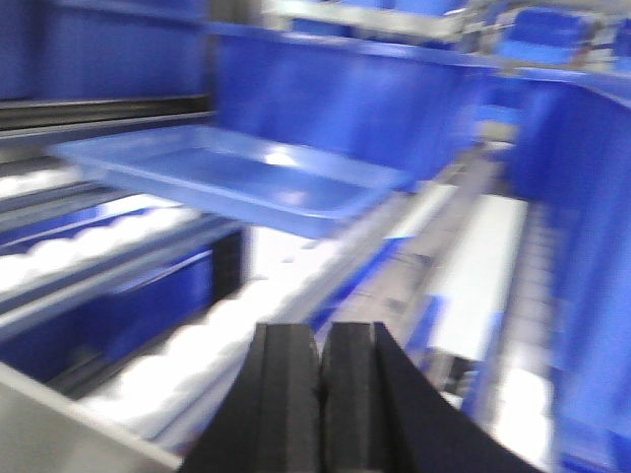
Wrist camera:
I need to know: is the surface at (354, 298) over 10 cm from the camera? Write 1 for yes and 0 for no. 1
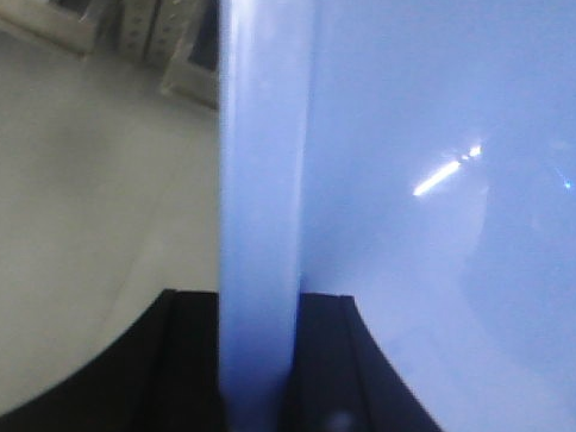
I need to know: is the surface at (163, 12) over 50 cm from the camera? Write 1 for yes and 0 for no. 1
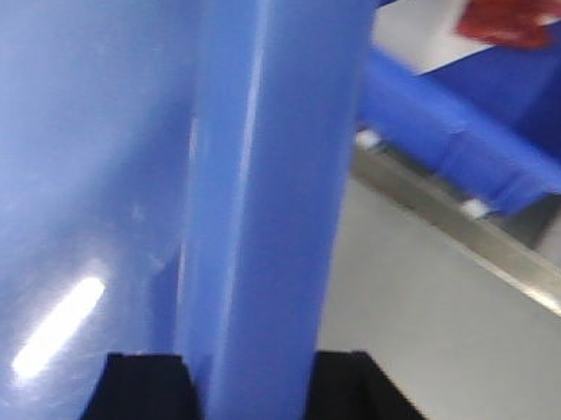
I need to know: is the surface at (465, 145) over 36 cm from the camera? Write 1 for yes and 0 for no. 1
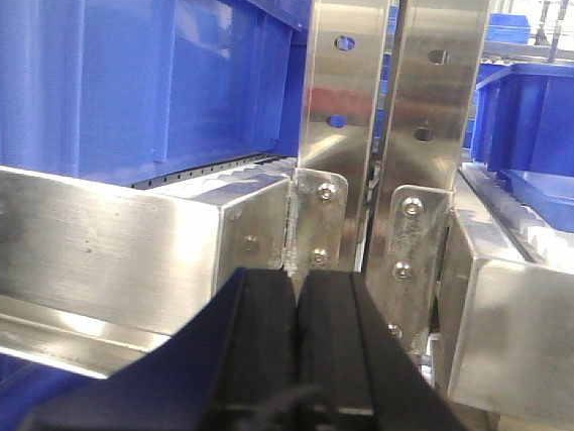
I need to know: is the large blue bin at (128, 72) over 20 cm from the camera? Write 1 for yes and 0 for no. 1
